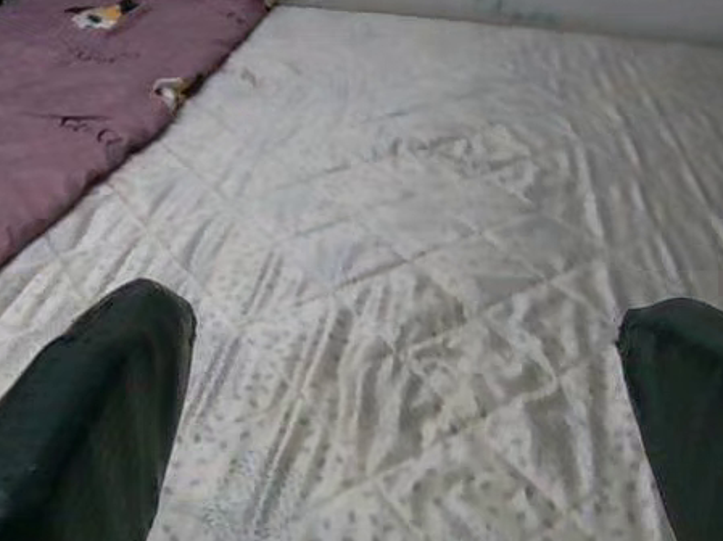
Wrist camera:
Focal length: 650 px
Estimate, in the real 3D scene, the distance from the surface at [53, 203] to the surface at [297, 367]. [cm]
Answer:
Around 35.5cm
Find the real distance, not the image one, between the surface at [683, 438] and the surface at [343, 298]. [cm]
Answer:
Around 53.3cm
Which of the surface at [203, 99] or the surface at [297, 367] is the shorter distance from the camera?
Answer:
The surface at [297, 367]
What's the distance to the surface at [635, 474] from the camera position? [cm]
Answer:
Around 47.4cm
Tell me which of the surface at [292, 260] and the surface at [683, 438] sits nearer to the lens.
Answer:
The surface at [683, 438]
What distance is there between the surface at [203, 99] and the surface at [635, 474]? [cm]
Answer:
Around 75.6cm
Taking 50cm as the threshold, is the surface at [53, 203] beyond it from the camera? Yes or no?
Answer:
Yes
